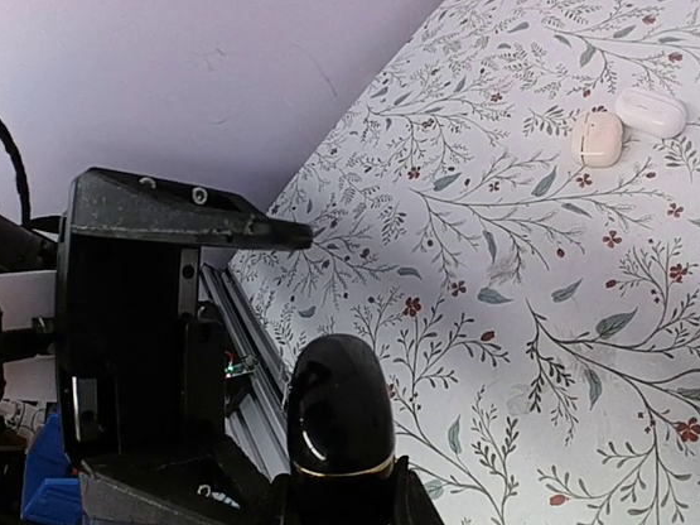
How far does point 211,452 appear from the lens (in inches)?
5.73

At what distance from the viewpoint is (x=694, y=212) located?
236 mm

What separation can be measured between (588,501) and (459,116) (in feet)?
1.309

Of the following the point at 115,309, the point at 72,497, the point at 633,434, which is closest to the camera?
the point at 115,309

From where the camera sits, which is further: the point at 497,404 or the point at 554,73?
the point at 554,73

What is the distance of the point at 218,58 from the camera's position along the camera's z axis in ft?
1.921

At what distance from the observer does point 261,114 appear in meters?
0.656

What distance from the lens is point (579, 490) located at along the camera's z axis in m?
0.210

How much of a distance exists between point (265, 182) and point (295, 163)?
62mm

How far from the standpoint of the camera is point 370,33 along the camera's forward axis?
2.231 ft

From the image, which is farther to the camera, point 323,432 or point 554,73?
point 554,73

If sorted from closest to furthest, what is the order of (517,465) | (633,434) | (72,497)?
(633,434) → (517,465) → (72,497)

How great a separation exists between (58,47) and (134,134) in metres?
0.182

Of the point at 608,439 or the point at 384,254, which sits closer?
the point at 608,439

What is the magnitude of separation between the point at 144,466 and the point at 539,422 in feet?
0.772

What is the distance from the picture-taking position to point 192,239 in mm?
104

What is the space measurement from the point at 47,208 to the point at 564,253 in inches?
26.61

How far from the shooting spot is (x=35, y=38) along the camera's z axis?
1.428 feet

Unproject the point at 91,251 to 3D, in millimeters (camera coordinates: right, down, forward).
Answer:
(-87, -4, 128)

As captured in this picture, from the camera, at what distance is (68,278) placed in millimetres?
123

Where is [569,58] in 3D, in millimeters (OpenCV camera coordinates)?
(234, -217, 383)

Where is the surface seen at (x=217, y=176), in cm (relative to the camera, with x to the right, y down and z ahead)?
(-21.3, -14.0, 66.3)

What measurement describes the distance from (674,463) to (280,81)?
0.688 m
